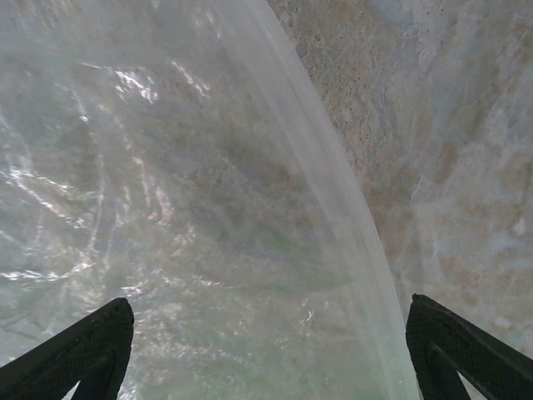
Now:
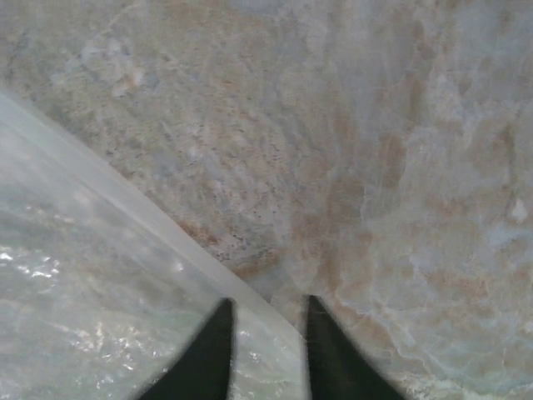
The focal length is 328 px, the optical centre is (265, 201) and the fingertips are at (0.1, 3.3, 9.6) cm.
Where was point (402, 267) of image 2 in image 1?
[426, 248]
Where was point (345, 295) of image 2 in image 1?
[378, 259]
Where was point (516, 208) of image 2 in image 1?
[519, 224]
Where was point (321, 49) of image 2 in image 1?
[427, 65]
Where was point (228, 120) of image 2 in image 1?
[344, 98]
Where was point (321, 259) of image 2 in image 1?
[372, 224]
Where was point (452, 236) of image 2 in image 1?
[468, 233]
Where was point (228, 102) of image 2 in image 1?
[349, 85]
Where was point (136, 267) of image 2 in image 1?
[232, 193]
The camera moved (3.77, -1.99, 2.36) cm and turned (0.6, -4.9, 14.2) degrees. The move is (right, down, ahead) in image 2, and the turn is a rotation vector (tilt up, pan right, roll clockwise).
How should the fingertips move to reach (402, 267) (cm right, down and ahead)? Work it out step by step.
Match in image 1: (426, 248)
Lens distortion: small
With the camera's turn undone = (426, 248) rotated by (-0.6, 4.9, -14.2) degrees = (470, 207)
Disparity in x = 470 - 402 = 68 px
Pixels from centre = 470 - 265 = 205 px
Depth = (focal length * move right - pixels from centre * move ahead) / disparity = (328 * 3.77 - 205 * 2.36) / 68 = (1236.56 - 483.8) / 68 = 752.76 / 68 = 11.1 cm
Right of the camera = (x - centre x) * depth / focal length = (402 - 265) * 11.1 / 328 = 4.6 cm
Down from the camera = (y - centre y) * depth / focal length = (267 - 201) * 11.1 / 328 = 2.2 cm
From the fingertips = (right, down, depth) - fingertips = (4.6, 2.2, 11.1) - (0.1, 3.3, 9.6) = (4.5, -1.1, 1.5) cm
Between the fingers? no
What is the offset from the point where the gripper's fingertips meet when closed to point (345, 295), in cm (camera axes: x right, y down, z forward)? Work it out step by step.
Match in image 1: (378, 259)
Lens distortion: small
With the camera's turn undone = (378, 259) rotated by (-0.6, 4.9, -14.2) degrees = (422, 230)
Disparity in x = 422 - 345 = 77 px
Pixels from centre = 422 - 265 = 157 px
Depth = (focal length * move right - pixels from centre * move ahead) / disparity = (328 * 3.77 - 157 * 2.36) / 77 = (1236.56 - 370.52) / 77 = 866.04 / 77 = 11.2 cm
Right of the camera = (x - centre x) * depth / focal length = (345 - 265) * 11.2 / 328 = 2.7 cm
Down from the camera = (y - centre y) * depth / focal length = (295 - 201) * 11.2 / 328 = 3.2 cm
From the fingertips = (right, down, depth) - fingertips = (2.7, 3.2, 11.2) - (0.1, 3.3, 9.6) = (2.6, -0.1, 1.6) cm
Between the fingers? no
